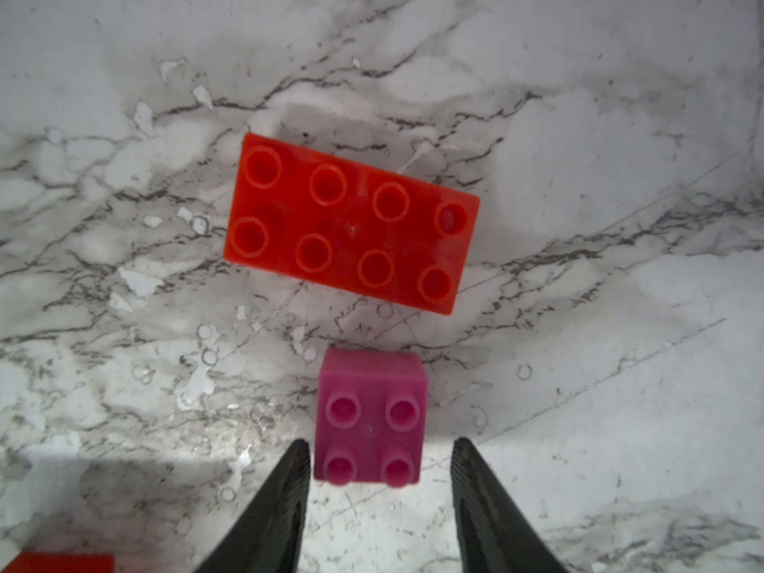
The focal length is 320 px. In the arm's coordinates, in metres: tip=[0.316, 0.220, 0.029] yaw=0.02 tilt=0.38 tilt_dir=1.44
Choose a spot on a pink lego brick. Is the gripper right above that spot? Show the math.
Pink lego brick: pixel (373, 387)
Where the gripper would land: (384, 460)
Offset right in the picture ≈ -0.004 m
Offset up in the picture ≈ 0.023 m
Picture right, in the arm's axes = (cos(yaw), sin(yaw)) = (cos(0.02), sin(0.02)) = (1.000, 0.020)
Picture up, in the arm's axes = (-sin(yaw), cos(yaw)) = (-0.020, 1.000)
Move = offset right × picture right + offset up × picture up = -0.004 × (1.000, 0.020) + 0.023 × (-0.020, 1.000) = (-0.004, 0.023) m
Goal = tip + move = (0.316, 0.220) + (-0.004, 0.023) = (0.312, 0.243) m
Length of the move = √((-0.004)² + 0.023²) = 0.023 m
Lined up (within 0.02 m)? 0.023 ≥ 0.02, so no
